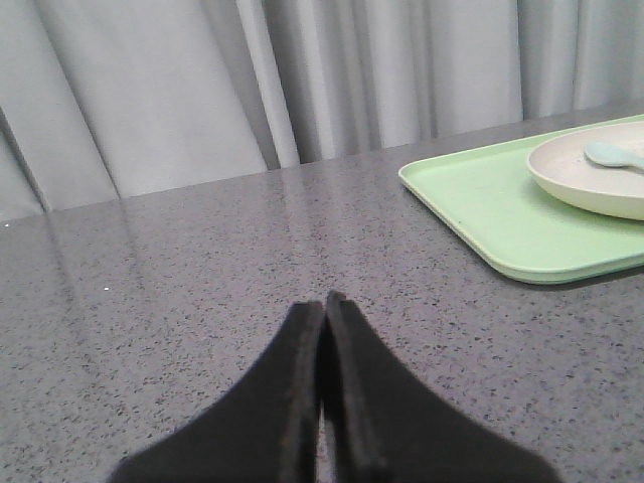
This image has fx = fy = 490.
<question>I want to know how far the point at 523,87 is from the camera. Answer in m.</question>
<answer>Roughly 0.662 meters</answer>
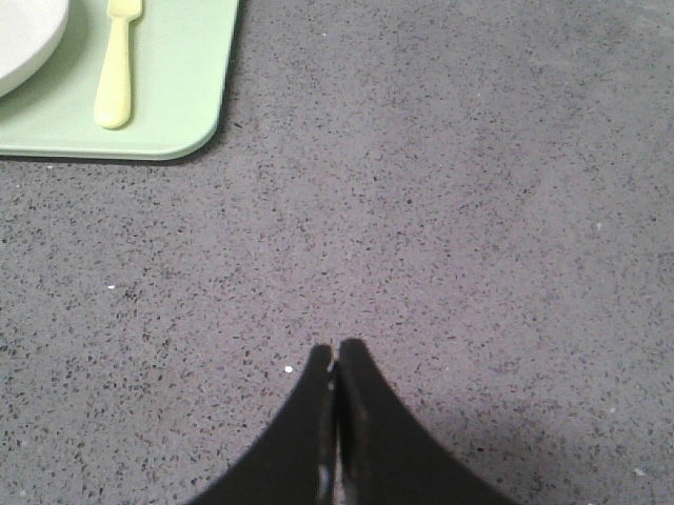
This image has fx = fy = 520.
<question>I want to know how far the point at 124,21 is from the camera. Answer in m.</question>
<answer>Roughly 0.388 meters</answer>
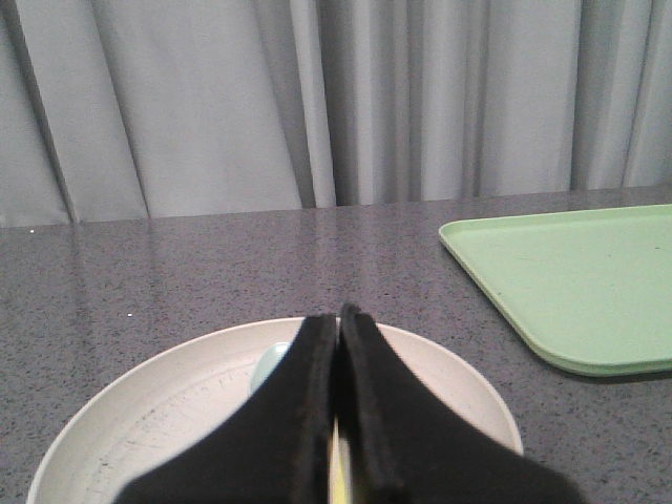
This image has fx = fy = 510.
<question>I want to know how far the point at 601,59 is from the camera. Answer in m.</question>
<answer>Roughly 0.612 meters</answer>
